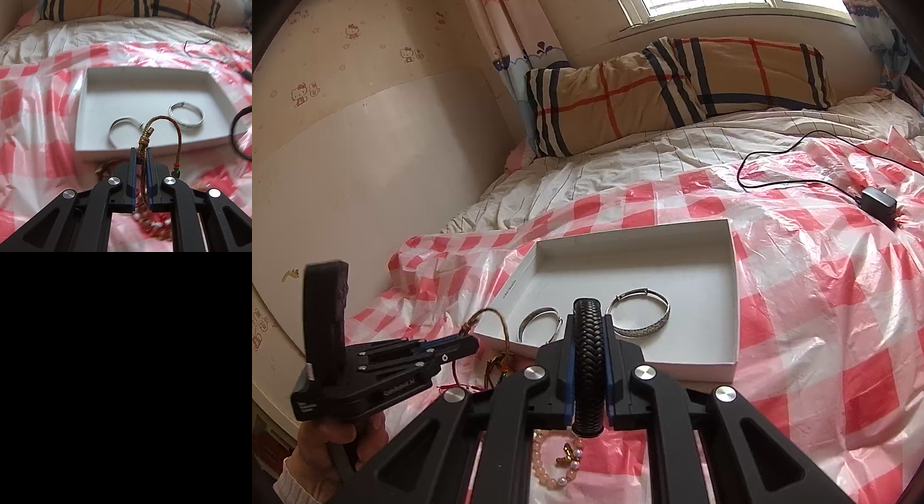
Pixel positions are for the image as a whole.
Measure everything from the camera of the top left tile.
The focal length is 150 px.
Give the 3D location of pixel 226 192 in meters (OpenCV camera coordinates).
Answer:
(0.148, 0.104, 0.166)

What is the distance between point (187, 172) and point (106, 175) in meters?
0.114

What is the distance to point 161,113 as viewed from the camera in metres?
0.257

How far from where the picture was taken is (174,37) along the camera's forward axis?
1.799 ft

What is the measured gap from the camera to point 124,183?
0.083 meters

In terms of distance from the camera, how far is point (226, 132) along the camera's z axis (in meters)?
0.239

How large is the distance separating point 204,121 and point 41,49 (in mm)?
576

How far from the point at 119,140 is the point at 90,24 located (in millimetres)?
649

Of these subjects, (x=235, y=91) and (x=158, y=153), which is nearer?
(x=158, y=153)

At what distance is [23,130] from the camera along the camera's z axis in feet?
0.641

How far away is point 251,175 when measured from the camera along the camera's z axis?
0.177m

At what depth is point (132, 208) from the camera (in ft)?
0.228

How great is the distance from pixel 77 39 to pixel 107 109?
404 millimetres

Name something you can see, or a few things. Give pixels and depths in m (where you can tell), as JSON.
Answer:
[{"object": "braided gold-and-green cord bracelet", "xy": [160, 126]}, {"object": "shallow white cardboard tray", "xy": [91, 103], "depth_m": 0.263}]

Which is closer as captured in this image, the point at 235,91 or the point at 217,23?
the point at 235,91

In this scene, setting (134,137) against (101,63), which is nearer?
(134,137)

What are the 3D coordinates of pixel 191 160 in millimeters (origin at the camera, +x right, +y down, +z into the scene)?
(98, 53, 203)

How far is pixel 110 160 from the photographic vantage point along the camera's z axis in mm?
193
